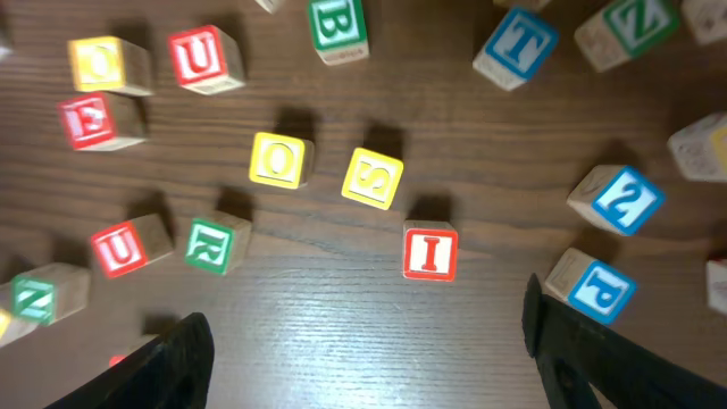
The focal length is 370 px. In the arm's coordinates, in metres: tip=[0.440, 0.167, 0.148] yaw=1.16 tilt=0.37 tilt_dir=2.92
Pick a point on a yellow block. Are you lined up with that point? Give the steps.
Yellow block: at (375, 172)
Where the gripper would land: (378, 240)
Gap right in the image ~ 0.000 m
Gap up in the image ~ 0.046 m
Image right, in the arm's axes = (cos(yaw), sin(yaw)) = (cos(1.16), sin(1.16)) = (0.399, 0.917)
Image up, in the arm's axes = (-sin(yaw), cos(yaw)) = (-0.917, 0.399)
Move = gap right * image right + gap up * image up = 0.000 * (0.399, 0.917) + 0.046 * (-0.917, 0.399) = (-0.042, 0.018) m
New position = tip + move = (0.440, 0.167) + (-0.042, 0.018) = (0.398, 0.185) m
Distance to move = sqrt((-0.042)**2 + 0.018**2) = 0.046 m
Lined up (within 0.02 m)? 0.046 >= 0.02, so no
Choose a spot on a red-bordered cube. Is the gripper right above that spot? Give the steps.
Red-bordered cube: at (429, 236)
Where the gripper would land: (378, 240)
Gap right in the image ~ 0.032 m
Gap up in the image ~ 0.007 m
Image right, in the arm's axes = (cos(yaw), sin(yaw)) = (cos(1.16), sin(1.16)) = (0.399, 0.917)
Image up, in the arm's axes = (-sin(yaw), cos(yaw)) = (-0.917, 0.399)
Move = gap right * image right + gap up * image up = 0.032 * (0.399, 0.917) + 0.007 * (-0.917, 0.399) = (0.006, 0.032) m
New position = tip + move = (0.440, 0.167) + (0.006, 0.032) = (0.446, 0.199) m
Distance to move = sqrt(0.006**2 + 0.032**2) = 0.033 m
Lined up (within 0.02 m)? 0.033 >= 0.02, so no
